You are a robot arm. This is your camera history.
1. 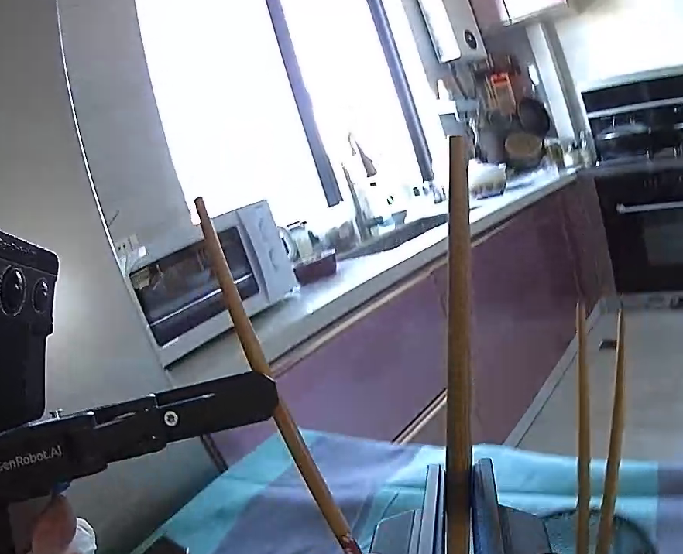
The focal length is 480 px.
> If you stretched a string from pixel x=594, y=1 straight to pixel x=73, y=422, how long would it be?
3038 mm
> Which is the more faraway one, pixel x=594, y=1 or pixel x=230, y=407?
pixel x=594, y=1
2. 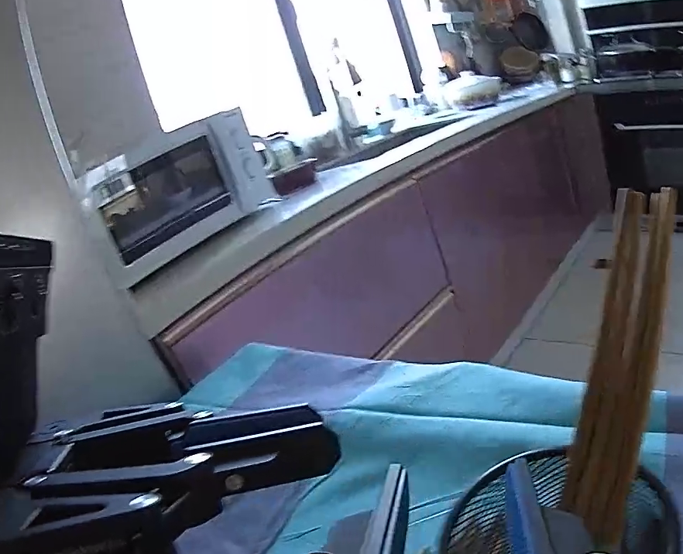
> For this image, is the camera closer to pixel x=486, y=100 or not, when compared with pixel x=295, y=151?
nope
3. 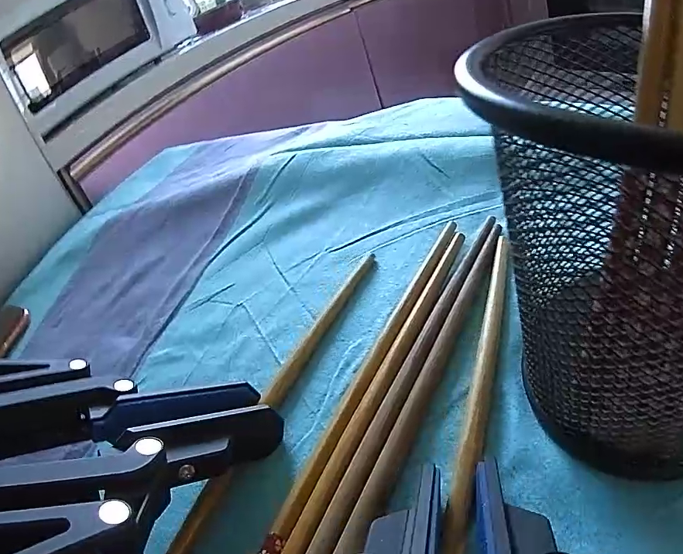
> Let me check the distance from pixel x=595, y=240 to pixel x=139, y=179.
480 mm
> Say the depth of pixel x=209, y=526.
137 mm
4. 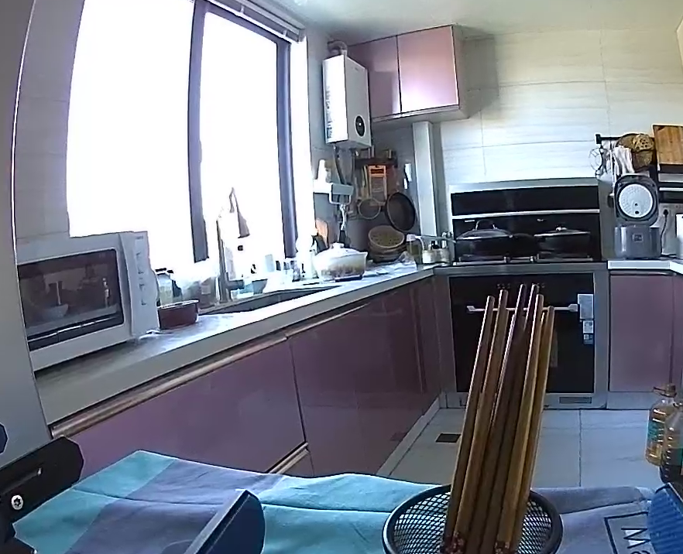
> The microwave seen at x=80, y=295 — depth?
908 mm
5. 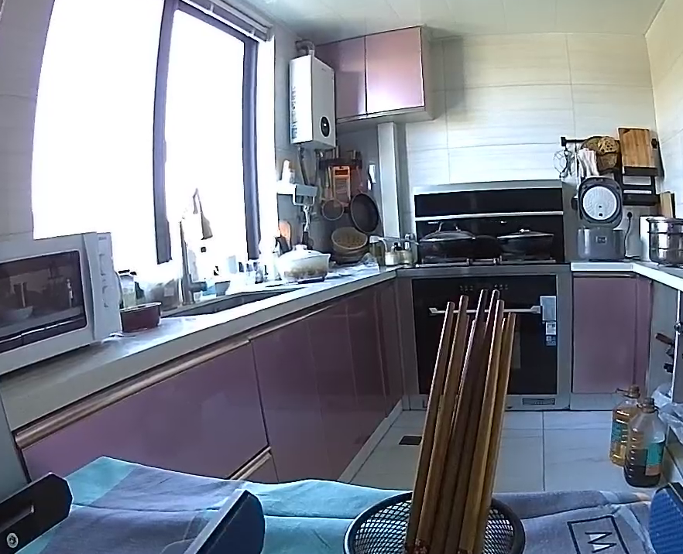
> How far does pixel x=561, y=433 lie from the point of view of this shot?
1979 mm
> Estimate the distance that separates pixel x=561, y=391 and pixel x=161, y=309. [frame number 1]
1519 mm
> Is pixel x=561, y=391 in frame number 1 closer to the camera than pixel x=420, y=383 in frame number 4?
yep
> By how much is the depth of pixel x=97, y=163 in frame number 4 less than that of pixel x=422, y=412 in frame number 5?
1025 mm
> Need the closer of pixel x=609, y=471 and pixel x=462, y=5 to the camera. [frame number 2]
pixel x=609, y=471
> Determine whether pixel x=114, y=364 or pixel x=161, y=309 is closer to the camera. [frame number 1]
pixel x=114, y=364
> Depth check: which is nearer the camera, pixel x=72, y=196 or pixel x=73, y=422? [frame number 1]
pixel x=73, y=422
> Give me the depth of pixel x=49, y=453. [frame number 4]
147 mm
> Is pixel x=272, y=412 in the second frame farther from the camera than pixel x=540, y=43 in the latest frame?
nope
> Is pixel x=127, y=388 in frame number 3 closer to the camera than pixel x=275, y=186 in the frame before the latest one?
yep
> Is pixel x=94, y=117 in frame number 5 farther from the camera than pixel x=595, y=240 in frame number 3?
yep
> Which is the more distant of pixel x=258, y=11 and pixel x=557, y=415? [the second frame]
pixel x=258, y=11
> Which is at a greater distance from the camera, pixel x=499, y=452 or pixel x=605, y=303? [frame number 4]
pixel x=605, y=303
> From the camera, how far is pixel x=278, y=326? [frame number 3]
198 mm
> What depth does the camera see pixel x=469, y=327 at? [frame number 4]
2416 mm
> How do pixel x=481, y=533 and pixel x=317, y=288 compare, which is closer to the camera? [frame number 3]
pixel x=481, y=533
